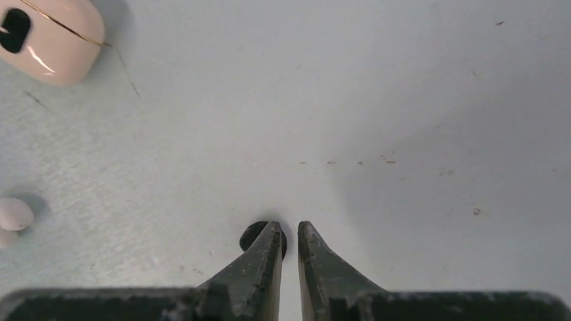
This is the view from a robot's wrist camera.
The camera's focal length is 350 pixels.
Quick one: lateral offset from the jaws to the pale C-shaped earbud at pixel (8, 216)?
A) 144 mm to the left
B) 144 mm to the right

A

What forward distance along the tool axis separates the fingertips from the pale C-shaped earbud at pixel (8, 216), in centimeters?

2.1 cm

